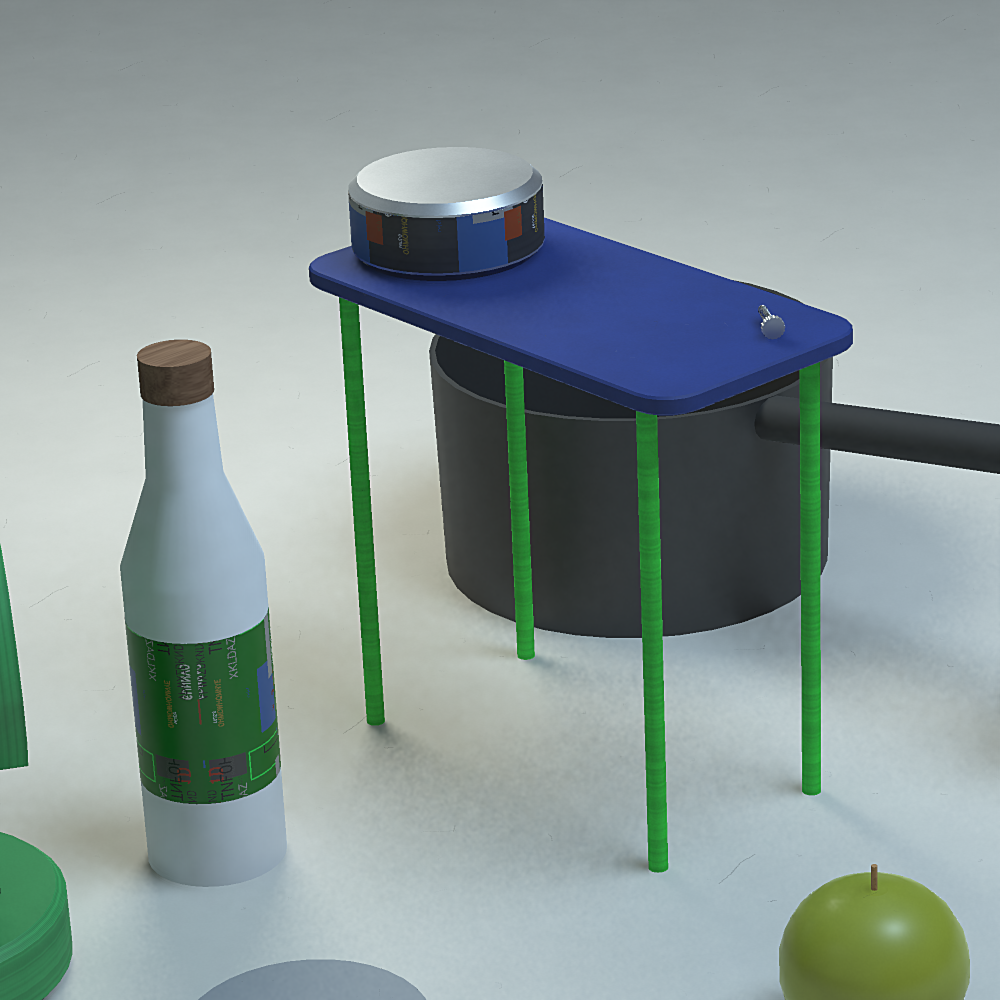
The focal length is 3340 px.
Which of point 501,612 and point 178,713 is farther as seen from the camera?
point 501,612

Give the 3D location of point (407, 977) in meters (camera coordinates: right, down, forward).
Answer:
(-0.037, 0.192, 1.343)

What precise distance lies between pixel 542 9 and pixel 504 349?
4.269ft

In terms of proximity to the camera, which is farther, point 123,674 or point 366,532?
point 123,674

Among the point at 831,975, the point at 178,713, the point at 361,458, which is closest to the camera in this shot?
the point at 831,975

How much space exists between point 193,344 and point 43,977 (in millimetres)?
261

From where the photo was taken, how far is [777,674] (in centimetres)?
157.2

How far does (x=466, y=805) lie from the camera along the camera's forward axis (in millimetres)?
1470

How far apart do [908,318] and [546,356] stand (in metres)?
0.673

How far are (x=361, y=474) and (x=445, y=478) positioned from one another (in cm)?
16.7

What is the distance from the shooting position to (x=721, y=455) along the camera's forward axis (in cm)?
158.0

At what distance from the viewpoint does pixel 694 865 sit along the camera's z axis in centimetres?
141.4

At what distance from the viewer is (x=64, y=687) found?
159.0 cm

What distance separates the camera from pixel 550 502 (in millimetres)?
1592

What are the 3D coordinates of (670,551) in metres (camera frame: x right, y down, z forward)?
(0.081, 0.025, 1.594)

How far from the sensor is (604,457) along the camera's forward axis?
157.2cm

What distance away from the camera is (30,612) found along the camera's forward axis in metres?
1.667
